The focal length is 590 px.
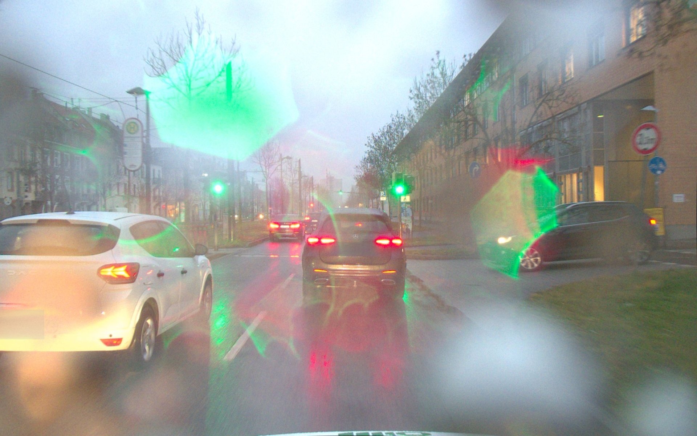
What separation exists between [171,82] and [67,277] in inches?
718

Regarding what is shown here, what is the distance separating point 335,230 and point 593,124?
563 centimetres

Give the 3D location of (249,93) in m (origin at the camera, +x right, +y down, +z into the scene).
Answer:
(-4.08, -4.48, 22.78)

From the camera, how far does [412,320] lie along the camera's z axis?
377 inches

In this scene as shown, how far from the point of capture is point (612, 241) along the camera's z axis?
1119cm

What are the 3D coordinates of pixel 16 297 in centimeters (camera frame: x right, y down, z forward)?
(-269, 63, 466)

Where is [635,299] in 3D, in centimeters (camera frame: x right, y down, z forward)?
(410, 118, 855)

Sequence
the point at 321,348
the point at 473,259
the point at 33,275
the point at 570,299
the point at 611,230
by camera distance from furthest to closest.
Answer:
1. the point at 473,259
2. the point at 611,230
3. the point at 321,348
4. the point at 570,299
5. the point at 33,275

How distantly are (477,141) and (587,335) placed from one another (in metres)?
13.4

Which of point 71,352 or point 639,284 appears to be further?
point 639,284

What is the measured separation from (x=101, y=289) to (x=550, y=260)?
1122cm

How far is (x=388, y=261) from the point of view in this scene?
31.8 feet

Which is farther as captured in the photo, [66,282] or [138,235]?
[138,235]

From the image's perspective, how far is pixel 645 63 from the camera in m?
11.0

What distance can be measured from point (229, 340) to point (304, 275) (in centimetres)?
257

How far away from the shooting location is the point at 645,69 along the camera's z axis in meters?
11.0

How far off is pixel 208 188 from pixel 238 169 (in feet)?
29.5

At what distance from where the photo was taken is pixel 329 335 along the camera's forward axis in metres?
9.49

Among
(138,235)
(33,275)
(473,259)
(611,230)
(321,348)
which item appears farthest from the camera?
(473,259)

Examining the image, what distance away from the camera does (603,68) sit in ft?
37.0

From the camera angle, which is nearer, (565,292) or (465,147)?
(565,292)

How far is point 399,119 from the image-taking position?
46.8 metres

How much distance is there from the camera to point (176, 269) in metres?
6.68
